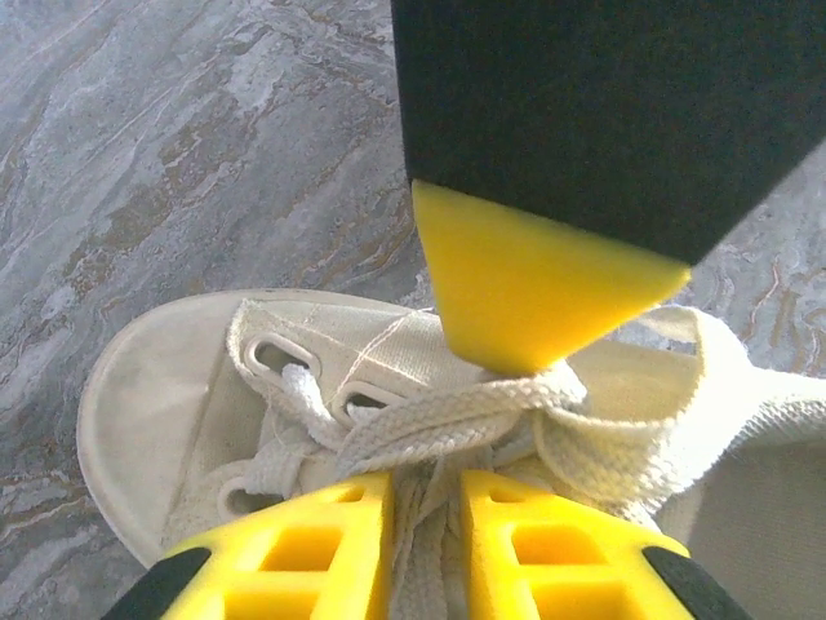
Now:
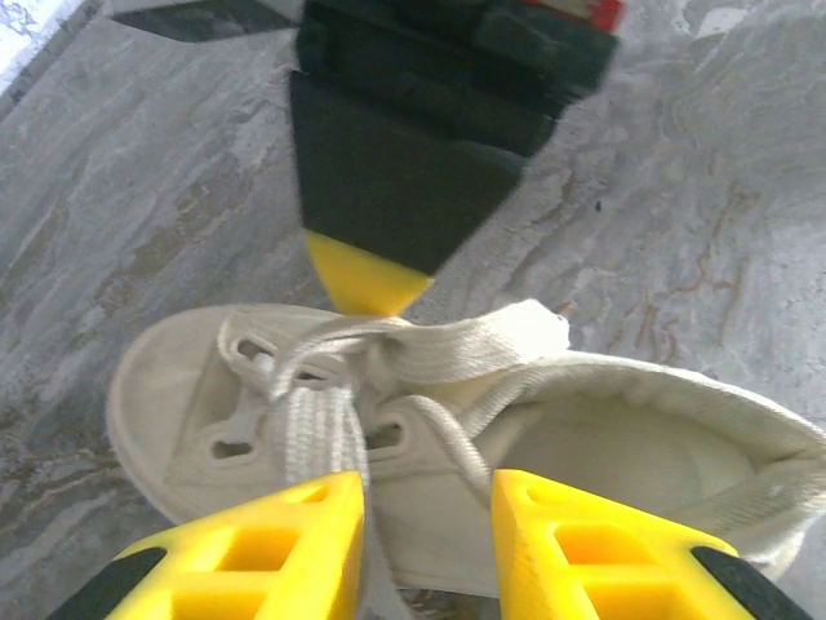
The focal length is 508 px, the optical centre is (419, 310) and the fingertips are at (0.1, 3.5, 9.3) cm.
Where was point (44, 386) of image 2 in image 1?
[2, 388]
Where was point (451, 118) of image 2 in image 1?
out of view
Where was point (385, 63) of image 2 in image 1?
out of view
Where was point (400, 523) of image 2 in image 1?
out of view
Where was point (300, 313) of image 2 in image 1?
[336, 302]
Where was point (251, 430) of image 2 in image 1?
[287, 479]
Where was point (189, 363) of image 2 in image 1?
[189, 376]
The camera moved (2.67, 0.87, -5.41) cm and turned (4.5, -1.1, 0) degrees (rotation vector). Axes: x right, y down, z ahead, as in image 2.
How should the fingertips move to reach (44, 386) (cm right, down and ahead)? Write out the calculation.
Match in image 1: (2, 388)
Lens distortion: small
Corrected for the turn = (2, 388) rotated by (-4.5, 1.1, 0) degrees = (12, 428)
Shift in y = 428 - 386 = 42 px
Pixels from centre = 428 - 310 = 118 px
Depth = (focal length × move down - pixels from centre × move ahead) / shift = (508 × 0.87 - 118 × (-5.41)) / 42 = (441.96 - (-638.38)) / 42 = 1080.34 / 42 = 25.7 cm
Right of the camera ≈ -19.2 cm
Down from the camera ≈ 3.9 cm
Offset = (right, down, depth) - fingertips = (-19.2, 3.9, 25.7) - (0.1, 3.5, 9.3) = (-19.3, 0.4, 16.4) cm
Would the fingertips close on that exact spot? no
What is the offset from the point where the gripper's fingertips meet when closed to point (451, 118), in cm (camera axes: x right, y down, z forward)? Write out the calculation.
Match in image 1: out of view, so can't triangulate
Depth ≈ 11.3 cm
Right of the camera = (x - centre x) × depth / focal length = (451 - 419) × 11.3 / 508 = 0.7 cm
Down from the camera = (y - centre y) × depth / focal length = (118 - 310) × 11.3 / 508 = -4.3 cm
Offset = (right, down, depth) - fingertips = (0.7, -4.3, 11.3) - (0.1, 3.5, 9.3) = (0.6, -7.8, 2.0) cm
Would the fingertips close on that exact spot? no
